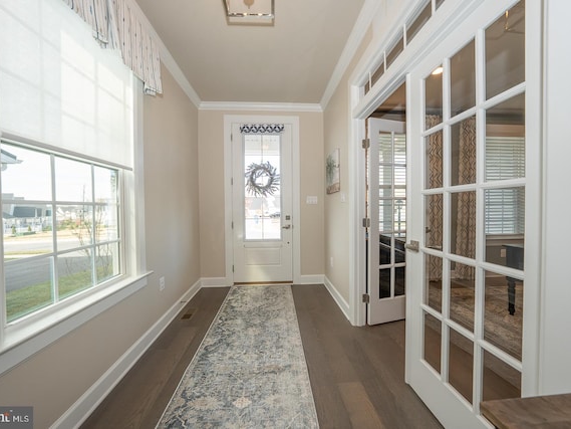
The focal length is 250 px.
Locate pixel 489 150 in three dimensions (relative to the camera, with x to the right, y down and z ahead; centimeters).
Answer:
(84, -26, 104)

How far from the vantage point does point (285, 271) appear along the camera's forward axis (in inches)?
151

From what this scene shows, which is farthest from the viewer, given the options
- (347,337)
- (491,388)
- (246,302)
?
(246,302)

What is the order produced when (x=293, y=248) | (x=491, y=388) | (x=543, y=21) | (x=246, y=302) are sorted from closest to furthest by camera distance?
(x=543, y=21) → (x=491, y=388) → (x=246, y=302) → (x=293, y=248)

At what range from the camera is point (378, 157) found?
243 cm

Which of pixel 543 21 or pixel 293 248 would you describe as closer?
pixel 543 21

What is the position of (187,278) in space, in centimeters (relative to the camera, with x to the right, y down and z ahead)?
(-123, 81, 315)

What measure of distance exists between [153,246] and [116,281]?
0.47 meters

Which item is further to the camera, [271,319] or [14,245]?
[271,319]

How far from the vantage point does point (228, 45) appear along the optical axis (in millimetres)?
2379

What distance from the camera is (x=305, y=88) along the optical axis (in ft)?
10.7

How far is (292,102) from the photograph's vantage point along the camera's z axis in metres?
3.68

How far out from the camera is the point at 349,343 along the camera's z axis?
2.15 metres

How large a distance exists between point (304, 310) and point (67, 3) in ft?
9.74

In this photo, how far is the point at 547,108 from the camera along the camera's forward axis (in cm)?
77

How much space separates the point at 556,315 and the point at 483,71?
934mm

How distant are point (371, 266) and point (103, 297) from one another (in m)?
2.15

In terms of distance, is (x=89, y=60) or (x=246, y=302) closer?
(x=89, y=60)

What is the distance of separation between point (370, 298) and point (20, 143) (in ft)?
8.78

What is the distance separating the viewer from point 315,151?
3.80 m

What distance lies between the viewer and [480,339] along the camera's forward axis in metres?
1.07

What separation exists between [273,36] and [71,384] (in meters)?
2.83

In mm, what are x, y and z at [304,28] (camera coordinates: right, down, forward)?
(164, -1592, 2163)
